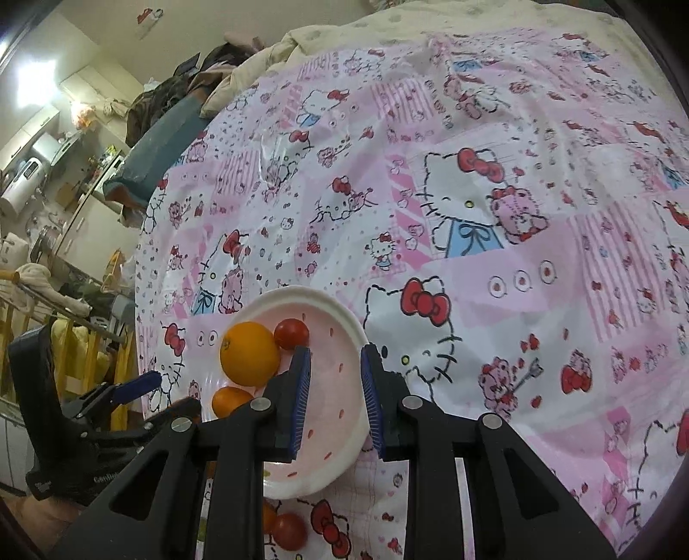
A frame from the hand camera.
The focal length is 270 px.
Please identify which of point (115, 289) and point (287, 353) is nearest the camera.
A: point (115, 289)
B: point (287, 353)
B
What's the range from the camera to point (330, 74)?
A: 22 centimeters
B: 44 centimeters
B
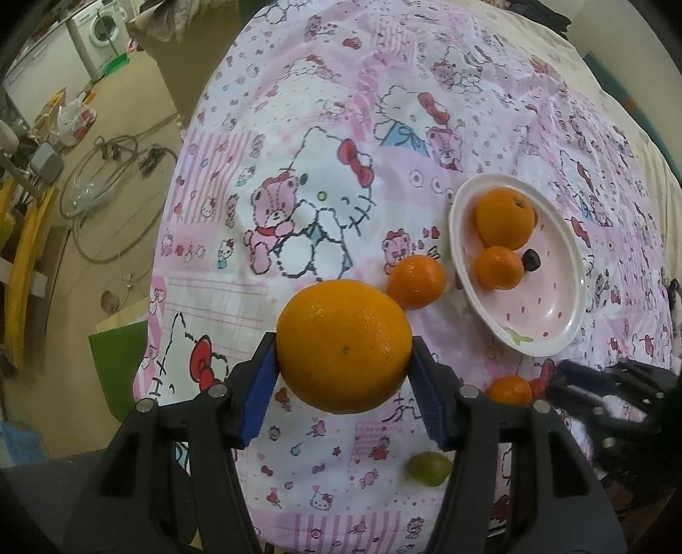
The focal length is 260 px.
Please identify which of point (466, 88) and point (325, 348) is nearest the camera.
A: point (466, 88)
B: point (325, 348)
B
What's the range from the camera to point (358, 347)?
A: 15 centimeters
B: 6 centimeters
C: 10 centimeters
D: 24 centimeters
C
